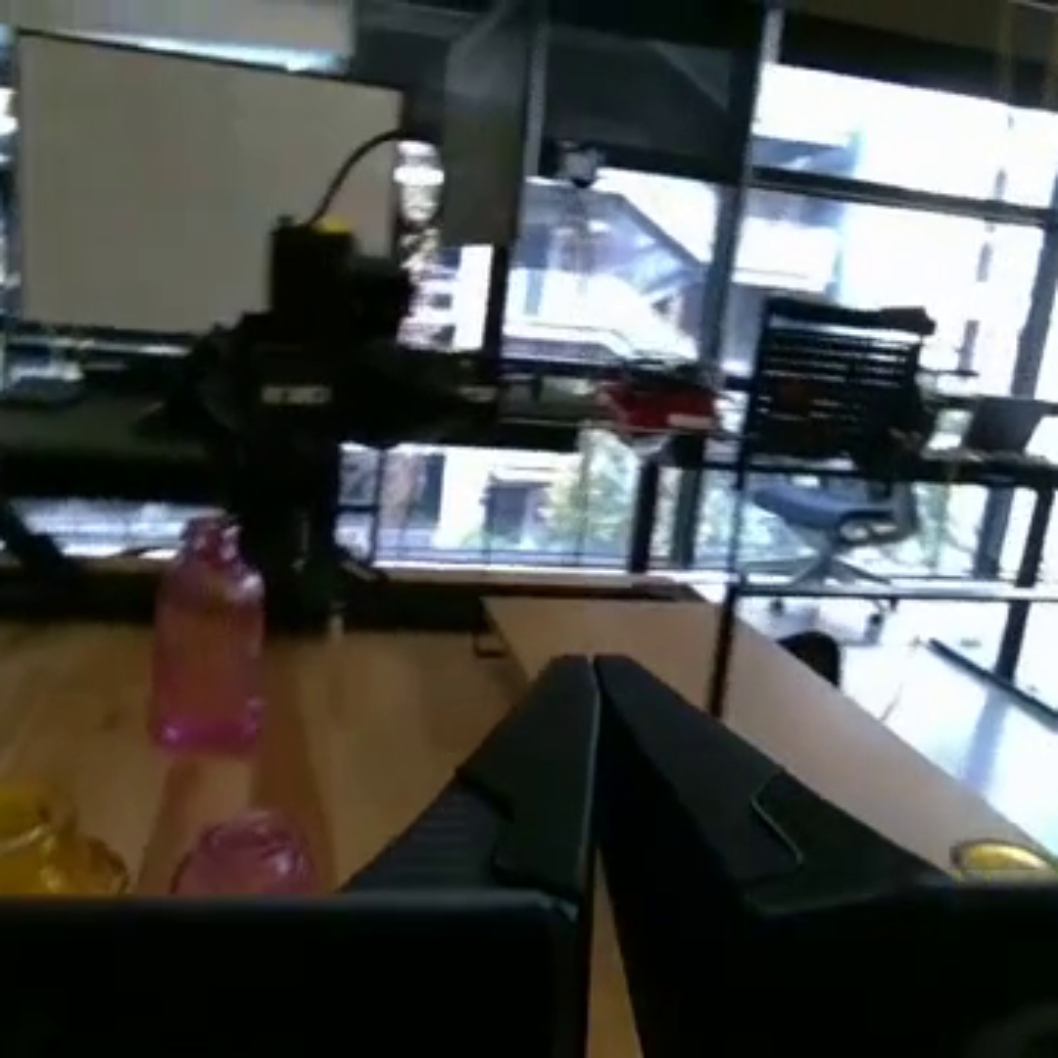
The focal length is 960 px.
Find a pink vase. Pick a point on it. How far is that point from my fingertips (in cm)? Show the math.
Where the fingertips would meet: pixel (601, 691), depth ≈ 10.9 cm
Pink vase: pixel (207, 636), depth ≈ 52.8 cm
Forward = object depth - fingertip depth = 52.8 - 10.9 = 41.9 cm
Right of the fingertips ≈ -17.7 cm
Down from the fingertips ≈ 4.1 cm
Straight-line distance = √(forward² + right² + down²) = √(41.9² + (-17.7)² + 4.1²) = 45.7 cm
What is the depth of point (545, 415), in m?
1.212
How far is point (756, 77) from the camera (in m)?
3.806
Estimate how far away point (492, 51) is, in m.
1.256
